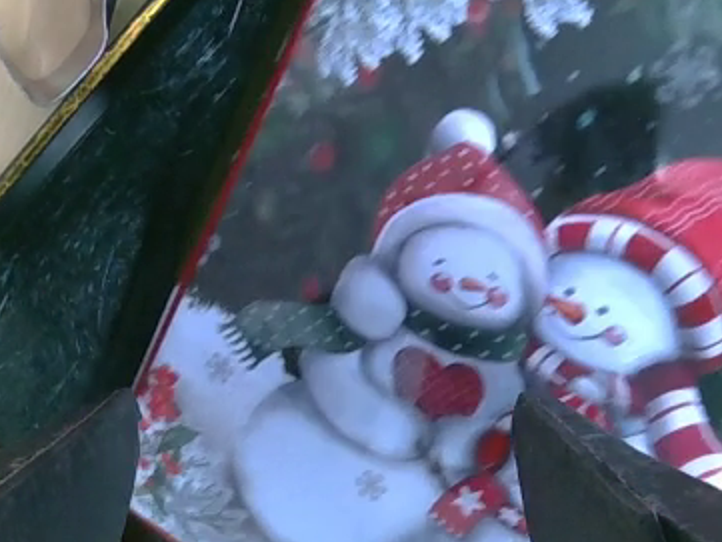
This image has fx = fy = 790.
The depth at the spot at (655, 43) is 129 millimeters.
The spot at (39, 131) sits 170 millimeters from the camera.
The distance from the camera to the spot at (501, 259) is 145 millimeters.
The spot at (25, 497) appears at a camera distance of 98 millimeters.
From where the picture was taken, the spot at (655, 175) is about 134 millimeters away.
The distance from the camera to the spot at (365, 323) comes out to 156 millimeters.
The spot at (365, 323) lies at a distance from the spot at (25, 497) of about 75 millimeters.
